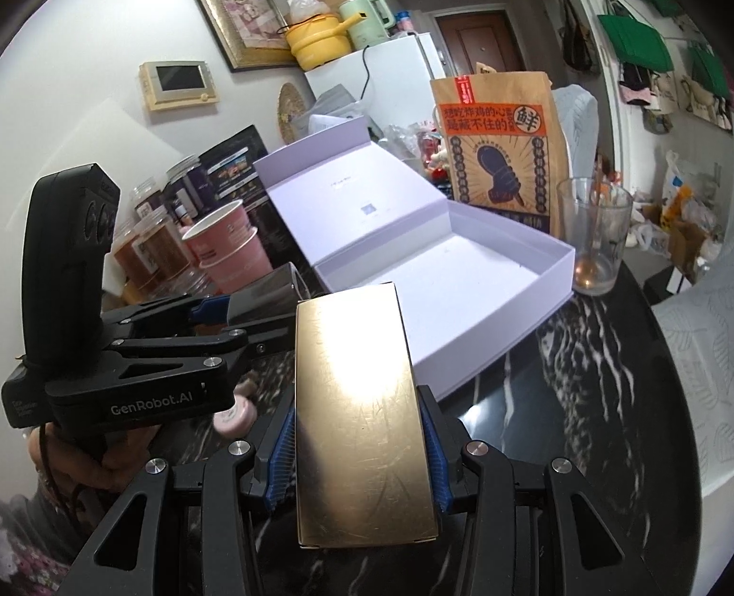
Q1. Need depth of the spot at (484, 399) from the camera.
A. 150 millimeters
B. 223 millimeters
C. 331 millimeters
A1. B. 223 millimeters

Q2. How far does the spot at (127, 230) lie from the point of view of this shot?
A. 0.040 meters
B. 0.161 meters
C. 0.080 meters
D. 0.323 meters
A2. D. 0.323 meters

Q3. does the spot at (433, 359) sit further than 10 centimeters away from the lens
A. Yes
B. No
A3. A. Yes

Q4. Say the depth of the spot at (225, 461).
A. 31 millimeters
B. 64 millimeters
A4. B. 64 millimeters

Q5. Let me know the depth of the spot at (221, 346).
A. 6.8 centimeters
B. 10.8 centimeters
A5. B. 10.8 centimeters

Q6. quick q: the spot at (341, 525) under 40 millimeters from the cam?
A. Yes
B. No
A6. B. No

